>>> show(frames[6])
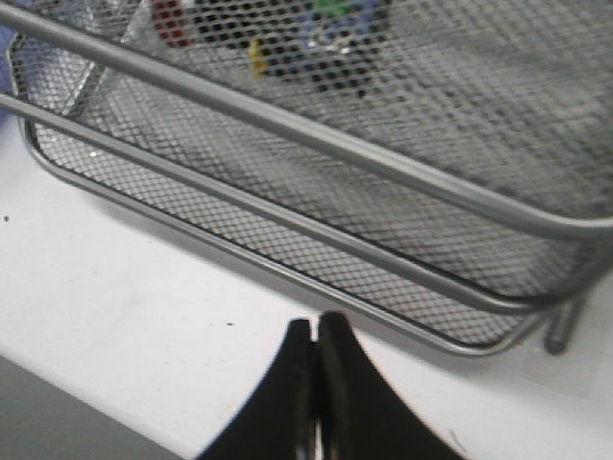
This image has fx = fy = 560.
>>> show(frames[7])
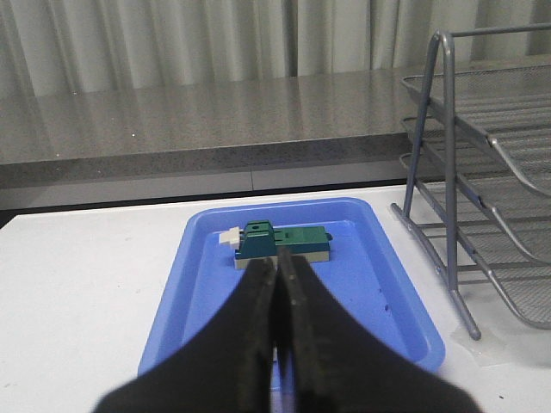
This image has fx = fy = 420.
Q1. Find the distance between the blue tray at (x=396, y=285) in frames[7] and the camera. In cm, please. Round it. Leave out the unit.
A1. 45

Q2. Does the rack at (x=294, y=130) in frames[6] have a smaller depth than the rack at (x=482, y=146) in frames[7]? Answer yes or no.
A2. yes

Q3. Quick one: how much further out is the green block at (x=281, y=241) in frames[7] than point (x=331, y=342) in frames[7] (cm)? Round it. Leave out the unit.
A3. 46

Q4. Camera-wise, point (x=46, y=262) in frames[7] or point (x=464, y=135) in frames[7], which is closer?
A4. point (x=464, y=135) in frames[7]

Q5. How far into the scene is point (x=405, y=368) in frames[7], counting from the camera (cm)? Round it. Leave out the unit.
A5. 7

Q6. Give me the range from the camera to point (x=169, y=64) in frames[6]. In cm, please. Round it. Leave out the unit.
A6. 14

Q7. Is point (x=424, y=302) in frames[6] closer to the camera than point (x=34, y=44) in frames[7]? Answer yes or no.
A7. yes

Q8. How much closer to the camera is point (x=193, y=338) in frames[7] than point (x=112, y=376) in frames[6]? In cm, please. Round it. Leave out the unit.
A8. 20

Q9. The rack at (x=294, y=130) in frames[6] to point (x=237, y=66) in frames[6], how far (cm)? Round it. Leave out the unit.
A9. 7

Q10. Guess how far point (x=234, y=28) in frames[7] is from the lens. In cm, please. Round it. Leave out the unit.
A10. 114

